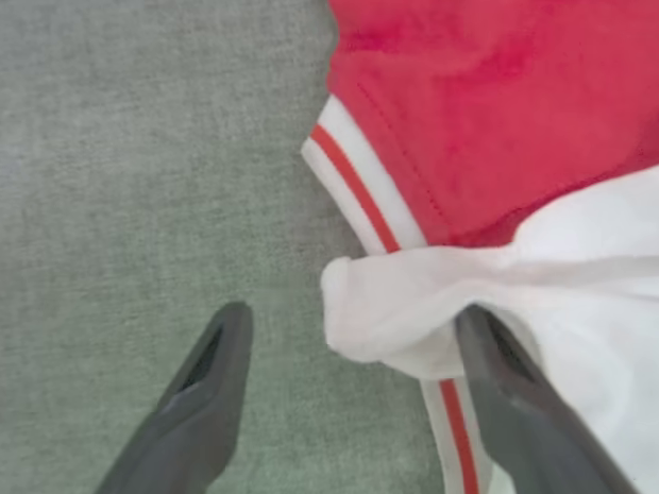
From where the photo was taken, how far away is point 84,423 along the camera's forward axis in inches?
6.00

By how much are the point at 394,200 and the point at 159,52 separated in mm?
85

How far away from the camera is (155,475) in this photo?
70mm

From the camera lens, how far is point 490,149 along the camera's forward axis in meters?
0.14

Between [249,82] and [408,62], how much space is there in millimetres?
48

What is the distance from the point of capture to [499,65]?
0.14m

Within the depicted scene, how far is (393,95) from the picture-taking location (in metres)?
0.14

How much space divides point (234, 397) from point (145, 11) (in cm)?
12.9

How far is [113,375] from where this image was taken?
152 millimetres

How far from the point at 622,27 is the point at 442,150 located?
0.216 feet

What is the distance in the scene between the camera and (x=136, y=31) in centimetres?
16.1

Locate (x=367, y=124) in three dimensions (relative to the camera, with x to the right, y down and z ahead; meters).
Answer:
(0.010, -0.034, 0.143)

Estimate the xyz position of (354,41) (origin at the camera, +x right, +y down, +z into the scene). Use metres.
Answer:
(0.007, -0.060, 0.150)

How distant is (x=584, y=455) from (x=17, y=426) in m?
0.15

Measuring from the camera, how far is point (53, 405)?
154mm

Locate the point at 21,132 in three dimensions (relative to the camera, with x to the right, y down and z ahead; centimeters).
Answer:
(-9.4, -3.5, 16.1)

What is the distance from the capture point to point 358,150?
0.467 ft
